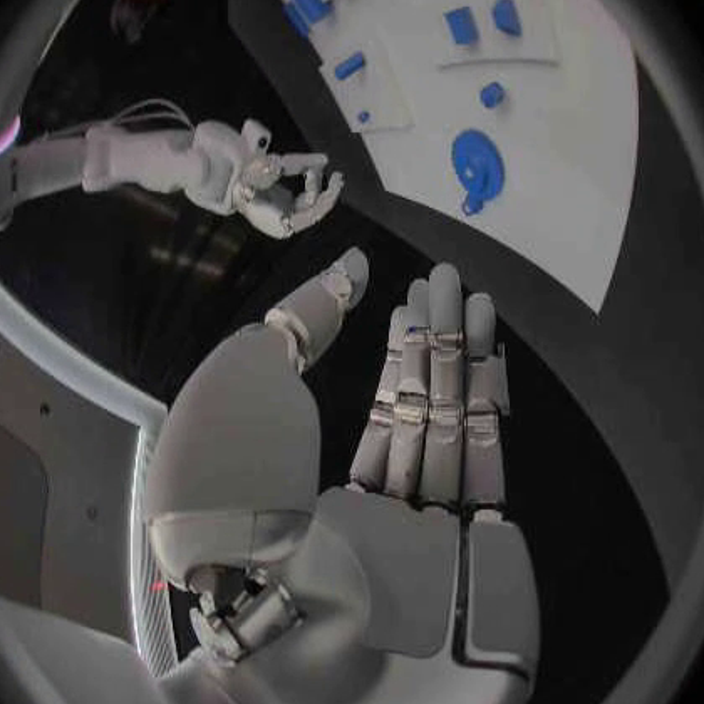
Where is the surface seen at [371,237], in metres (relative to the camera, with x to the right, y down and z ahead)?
(0.086, -0.399, 0.950)

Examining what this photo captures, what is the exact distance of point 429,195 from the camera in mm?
303

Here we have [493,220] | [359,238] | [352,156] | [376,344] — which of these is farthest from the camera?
[359,238]

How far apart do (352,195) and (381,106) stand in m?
0.371

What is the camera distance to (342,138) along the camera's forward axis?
0.382 meters

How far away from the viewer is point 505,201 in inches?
7.41

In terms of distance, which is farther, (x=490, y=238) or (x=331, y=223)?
(x=331, y=223)

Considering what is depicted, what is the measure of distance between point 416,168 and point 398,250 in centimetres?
56.5

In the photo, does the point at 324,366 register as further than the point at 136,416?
No

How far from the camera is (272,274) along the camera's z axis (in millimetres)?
1309

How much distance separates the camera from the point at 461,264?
363mm

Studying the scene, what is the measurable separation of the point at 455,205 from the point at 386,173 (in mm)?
152

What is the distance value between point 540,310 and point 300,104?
556 millimetres

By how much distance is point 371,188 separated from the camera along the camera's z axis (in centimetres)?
46.1

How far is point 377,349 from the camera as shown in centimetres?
74.1

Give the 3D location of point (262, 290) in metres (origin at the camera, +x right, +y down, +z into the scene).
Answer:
(-0.535, -0.297, 1.293)

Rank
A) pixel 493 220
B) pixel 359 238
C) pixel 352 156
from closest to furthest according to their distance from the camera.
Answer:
pixel 493 220
pixel 352 156
pixel 359 238

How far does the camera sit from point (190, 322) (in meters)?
1.232

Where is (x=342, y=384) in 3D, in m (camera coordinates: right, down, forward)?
(-0.031, 0.087, 0.762)

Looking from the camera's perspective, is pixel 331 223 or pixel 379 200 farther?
pixel 331 223

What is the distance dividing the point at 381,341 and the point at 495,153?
0.595 meters

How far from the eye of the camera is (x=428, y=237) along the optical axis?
40.8cm

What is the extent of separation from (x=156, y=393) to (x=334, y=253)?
1.585 meters
